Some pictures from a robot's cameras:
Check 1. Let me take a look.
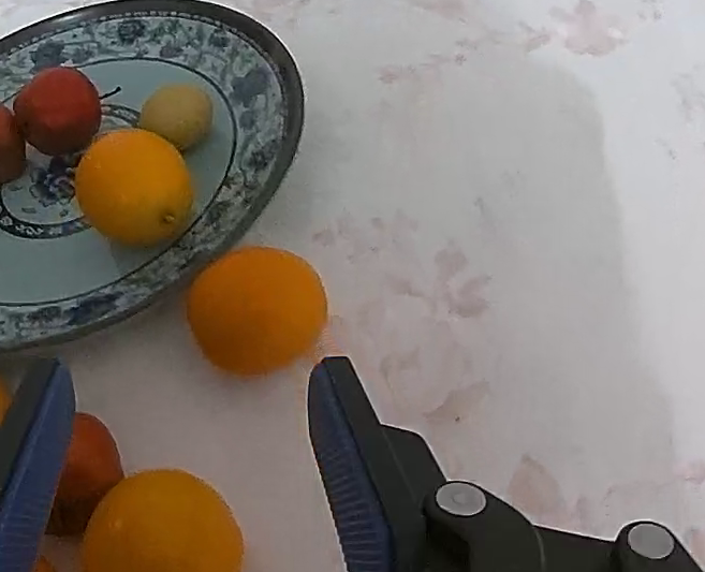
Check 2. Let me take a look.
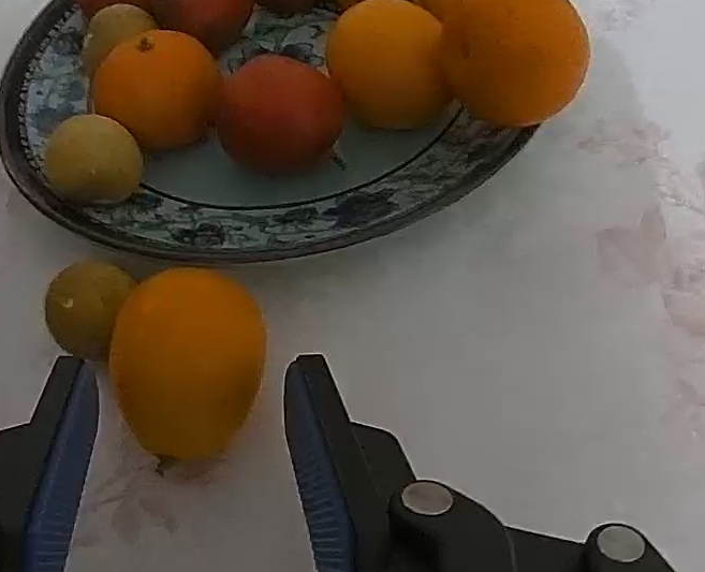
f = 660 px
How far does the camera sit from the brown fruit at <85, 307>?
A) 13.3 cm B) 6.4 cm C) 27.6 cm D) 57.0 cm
A

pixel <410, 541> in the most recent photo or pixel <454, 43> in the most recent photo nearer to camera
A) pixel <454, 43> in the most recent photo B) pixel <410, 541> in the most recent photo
B

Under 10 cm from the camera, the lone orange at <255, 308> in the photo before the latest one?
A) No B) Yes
A

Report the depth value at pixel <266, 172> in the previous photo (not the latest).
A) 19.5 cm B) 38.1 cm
A

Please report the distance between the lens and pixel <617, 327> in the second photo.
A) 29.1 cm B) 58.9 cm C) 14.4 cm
C

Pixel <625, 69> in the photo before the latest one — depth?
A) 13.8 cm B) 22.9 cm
B

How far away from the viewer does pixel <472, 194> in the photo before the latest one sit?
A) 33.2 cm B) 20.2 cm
B

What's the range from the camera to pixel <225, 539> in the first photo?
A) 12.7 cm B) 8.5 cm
A

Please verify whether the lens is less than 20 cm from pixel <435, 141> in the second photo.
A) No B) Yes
B

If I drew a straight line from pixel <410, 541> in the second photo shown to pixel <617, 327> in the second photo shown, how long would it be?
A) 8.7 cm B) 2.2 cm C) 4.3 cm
A

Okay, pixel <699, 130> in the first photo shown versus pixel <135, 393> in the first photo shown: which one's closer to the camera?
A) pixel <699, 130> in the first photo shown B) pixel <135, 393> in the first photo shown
B

